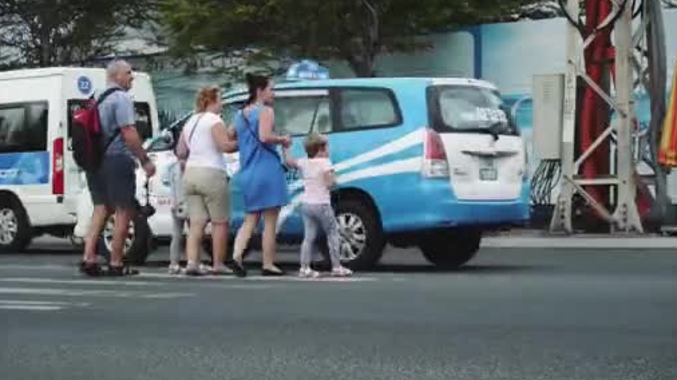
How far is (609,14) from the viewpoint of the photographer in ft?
77.3

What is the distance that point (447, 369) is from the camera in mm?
7874

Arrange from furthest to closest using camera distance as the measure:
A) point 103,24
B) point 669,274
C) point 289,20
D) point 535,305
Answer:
point 103,24 → point 289,20 → point 669,274 → point 535,305

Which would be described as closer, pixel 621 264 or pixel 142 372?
pixel 142 372

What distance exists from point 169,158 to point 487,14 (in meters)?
13.8

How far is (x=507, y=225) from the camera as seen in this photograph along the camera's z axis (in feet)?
53.5

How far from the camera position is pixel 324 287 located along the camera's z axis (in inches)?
522

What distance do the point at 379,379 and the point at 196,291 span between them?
5.49m

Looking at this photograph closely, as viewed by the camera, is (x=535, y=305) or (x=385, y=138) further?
(x=385, y=138)

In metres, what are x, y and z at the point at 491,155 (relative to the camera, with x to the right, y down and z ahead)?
(1.34, -0.30, 16.15)

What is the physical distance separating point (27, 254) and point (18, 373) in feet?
47.0

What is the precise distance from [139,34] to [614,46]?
59.4 ft

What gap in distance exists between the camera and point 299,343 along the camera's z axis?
9.01m

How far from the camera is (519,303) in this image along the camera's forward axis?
1129 cm

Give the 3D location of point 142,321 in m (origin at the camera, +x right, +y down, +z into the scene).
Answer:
(-1.10, 0.74, 10.36)

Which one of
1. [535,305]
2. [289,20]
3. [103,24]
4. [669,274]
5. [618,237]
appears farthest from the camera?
[103,24]

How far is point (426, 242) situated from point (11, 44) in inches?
852

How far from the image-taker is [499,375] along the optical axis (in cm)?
765

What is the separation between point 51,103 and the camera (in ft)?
73.0

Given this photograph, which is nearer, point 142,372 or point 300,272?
point 142,372

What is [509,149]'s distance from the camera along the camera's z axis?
16.3 m

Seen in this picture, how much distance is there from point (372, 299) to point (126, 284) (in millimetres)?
2840

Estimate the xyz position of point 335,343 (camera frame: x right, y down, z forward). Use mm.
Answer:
(-16, 747, 8969)
